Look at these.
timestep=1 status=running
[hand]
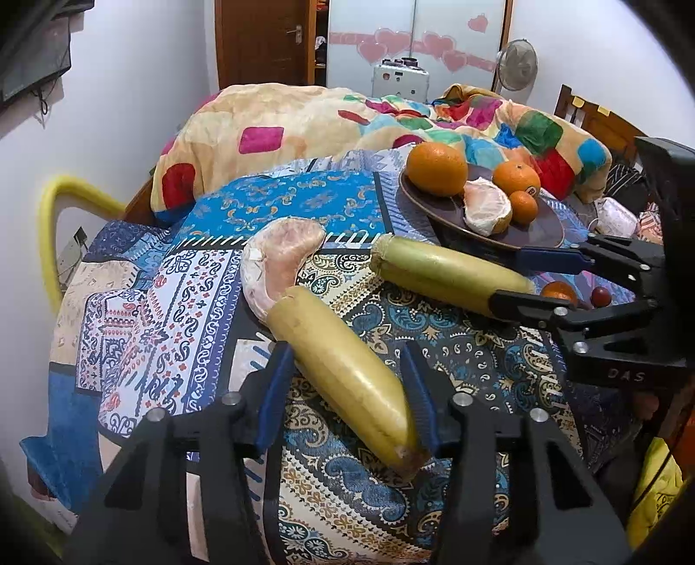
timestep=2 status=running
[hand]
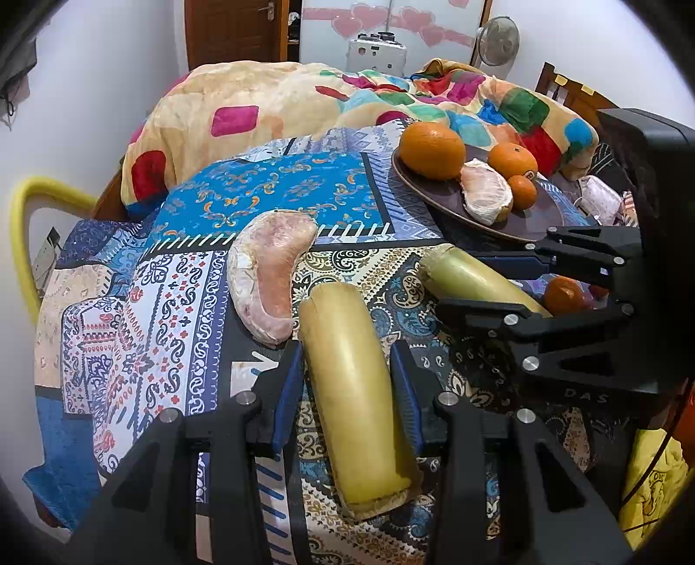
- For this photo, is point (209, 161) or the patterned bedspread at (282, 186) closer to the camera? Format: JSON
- {"estimate": "patterned bedspread at (282, 186)"}
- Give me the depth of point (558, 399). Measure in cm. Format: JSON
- {"estimate_cm": 7.3}
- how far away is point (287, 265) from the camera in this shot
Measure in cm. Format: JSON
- {"estimate_cm": 16.6}
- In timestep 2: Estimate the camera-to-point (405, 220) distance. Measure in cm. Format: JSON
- {"estimate_cm": 21.2}
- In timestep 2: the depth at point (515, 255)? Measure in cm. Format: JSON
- {"estimate_cm": 14.5}
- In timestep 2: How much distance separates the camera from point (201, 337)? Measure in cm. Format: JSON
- {"estimate_cm": 13.7}
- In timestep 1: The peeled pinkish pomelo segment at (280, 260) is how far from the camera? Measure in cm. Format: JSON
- {"estimate_cm": 17.9}
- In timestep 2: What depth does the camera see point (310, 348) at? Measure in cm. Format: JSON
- {"estimate_cm": 11.7}
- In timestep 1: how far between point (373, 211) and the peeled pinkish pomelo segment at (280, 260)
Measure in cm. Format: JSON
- {"estimate_cm": 11.6}
